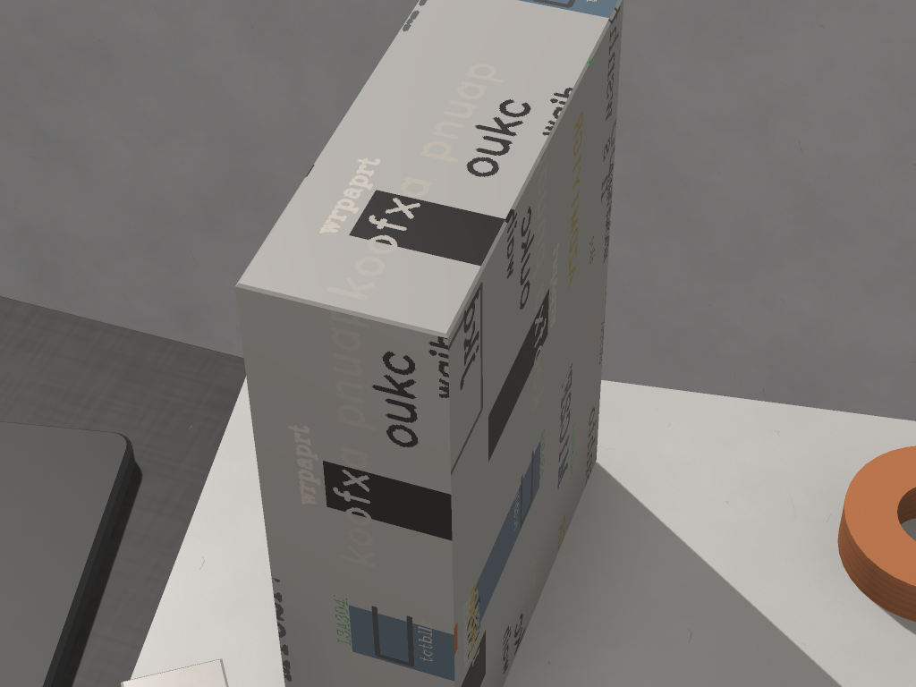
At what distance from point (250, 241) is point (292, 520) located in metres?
0.72

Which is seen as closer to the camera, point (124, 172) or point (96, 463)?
point (96, 463)

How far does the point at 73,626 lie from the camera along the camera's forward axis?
68.4 centimetres

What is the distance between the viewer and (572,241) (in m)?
0.61

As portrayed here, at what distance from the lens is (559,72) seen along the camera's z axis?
56.7 centimetres

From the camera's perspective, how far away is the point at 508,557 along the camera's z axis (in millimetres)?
627

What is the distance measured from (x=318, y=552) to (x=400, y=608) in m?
0.03

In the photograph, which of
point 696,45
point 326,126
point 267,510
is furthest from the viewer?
point 326,126

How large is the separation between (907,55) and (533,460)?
1.538 feet

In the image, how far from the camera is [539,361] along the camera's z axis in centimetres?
60.2

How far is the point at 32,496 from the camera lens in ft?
2.37

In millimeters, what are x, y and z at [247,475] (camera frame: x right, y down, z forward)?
(-81, 51, 742)

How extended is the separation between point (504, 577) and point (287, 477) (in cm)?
10.7

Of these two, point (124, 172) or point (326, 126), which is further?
point (124, 172)

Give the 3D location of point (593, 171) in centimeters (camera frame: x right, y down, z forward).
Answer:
(4.3, -5.5, 61.2)

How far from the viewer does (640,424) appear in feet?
2.49

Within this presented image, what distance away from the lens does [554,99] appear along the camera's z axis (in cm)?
55.7

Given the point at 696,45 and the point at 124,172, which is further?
the point at 124,172

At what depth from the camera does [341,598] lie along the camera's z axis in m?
0.58

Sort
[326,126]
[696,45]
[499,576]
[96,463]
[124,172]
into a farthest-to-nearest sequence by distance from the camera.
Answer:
1. [124,172]
2. [326,126]
3. [696,45]
4. [96,463]
5. [499,576]

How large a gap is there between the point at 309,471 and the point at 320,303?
0.07 m

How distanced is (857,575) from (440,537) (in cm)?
21.5

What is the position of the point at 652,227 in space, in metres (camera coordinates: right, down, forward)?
(0.115, -0.069, 1.145)
